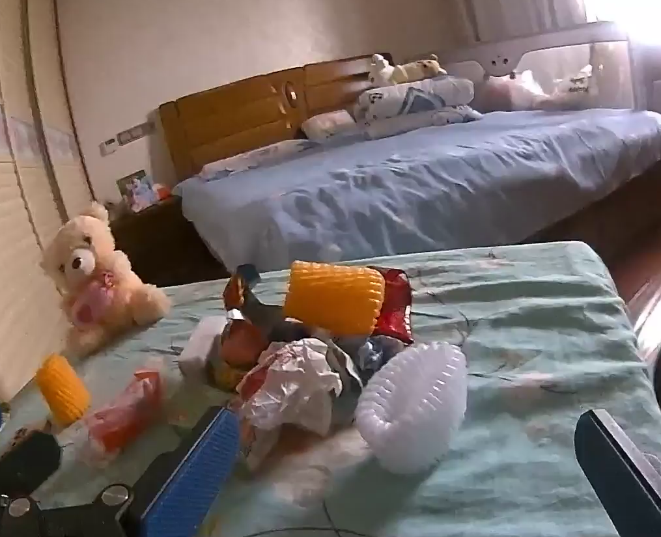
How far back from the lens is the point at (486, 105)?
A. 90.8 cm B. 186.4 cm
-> B
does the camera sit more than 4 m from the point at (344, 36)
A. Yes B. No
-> B
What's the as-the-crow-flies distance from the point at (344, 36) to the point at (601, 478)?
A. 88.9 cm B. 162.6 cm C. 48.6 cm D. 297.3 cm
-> D
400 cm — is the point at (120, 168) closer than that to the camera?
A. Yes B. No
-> A
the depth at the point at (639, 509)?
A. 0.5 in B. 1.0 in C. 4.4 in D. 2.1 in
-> D
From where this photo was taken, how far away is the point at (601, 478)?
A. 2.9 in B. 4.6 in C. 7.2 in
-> A
